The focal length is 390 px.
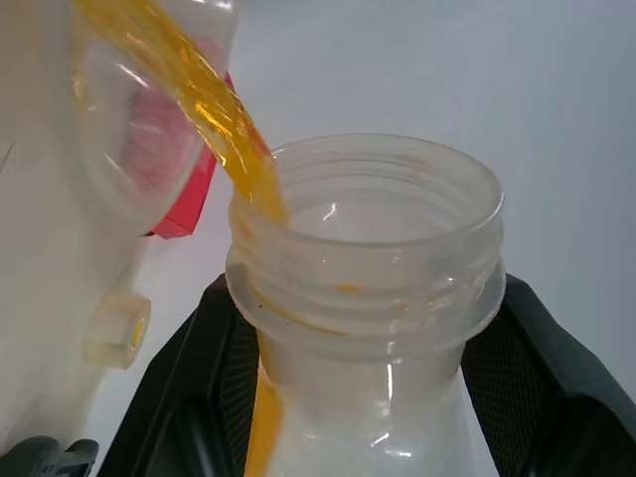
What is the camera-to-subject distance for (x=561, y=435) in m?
0.06

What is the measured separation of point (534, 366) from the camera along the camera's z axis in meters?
0.06

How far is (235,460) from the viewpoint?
0.222ft

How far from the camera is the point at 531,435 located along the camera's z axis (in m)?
0.06

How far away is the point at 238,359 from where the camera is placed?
0.07 metres

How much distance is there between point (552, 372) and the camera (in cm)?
6.0

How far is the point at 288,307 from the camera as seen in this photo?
68 mm

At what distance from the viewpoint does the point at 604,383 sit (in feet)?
0.19

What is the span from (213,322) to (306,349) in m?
0.02

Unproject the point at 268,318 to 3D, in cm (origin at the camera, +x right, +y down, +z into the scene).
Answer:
(-0.7, 1.5, 6.9)

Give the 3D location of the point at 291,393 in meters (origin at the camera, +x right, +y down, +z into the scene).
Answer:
(-0.004, 0.033, 0.082)

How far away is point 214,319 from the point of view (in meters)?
0.07

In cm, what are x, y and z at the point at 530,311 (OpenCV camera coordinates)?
(3.9, 1.4, 6.9)
